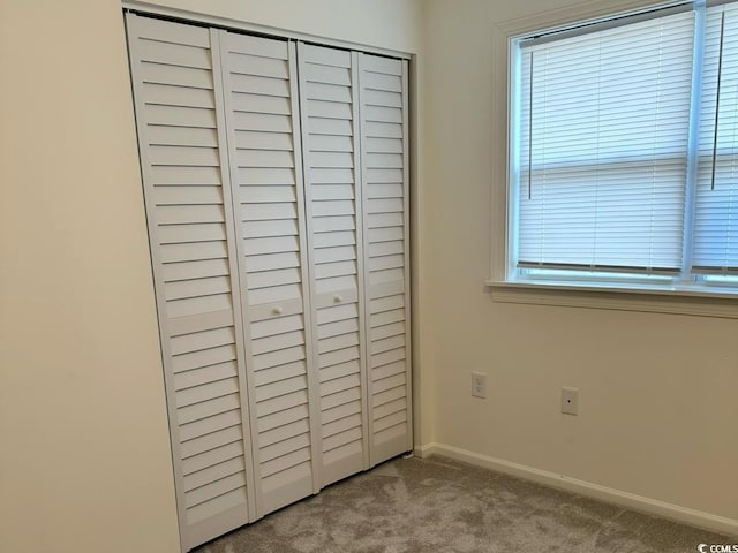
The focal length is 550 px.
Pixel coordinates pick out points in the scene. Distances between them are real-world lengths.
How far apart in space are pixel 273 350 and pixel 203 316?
353 millimetres

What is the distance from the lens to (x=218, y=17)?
1.94 metres

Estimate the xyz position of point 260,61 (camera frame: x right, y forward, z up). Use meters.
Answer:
(-0.41, 2.10, 0.82)

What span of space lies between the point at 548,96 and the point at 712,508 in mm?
1770

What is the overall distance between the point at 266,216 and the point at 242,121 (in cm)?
37

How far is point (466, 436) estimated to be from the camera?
9.10 ft

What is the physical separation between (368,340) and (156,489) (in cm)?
111

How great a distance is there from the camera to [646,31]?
2102mm

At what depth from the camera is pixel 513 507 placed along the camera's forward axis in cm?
234

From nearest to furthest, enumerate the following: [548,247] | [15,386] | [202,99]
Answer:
1. [15,386]
2. [202,99]
3. [548,247]

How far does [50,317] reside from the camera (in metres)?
1.60

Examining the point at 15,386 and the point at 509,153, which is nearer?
the point at 15,386

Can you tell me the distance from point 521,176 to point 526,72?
1.47ft

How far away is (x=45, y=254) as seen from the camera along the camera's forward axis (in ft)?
5.18

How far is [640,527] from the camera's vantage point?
7.07 ft

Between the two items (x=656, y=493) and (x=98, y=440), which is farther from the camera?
(x=656, y=493)

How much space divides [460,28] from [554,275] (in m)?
1.20

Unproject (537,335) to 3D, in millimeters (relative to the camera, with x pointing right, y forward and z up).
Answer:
(757, 2479, -266)

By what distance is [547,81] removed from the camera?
7.74ft

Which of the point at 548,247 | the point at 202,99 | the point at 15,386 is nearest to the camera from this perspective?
the point at 15,386

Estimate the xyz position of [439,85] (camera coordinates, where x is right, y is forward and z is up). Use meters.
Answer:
(0.34, 2.62, 0.91)

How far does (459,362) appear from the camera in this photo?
2750mm

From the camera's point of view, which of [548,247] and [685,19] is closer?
[685,19]
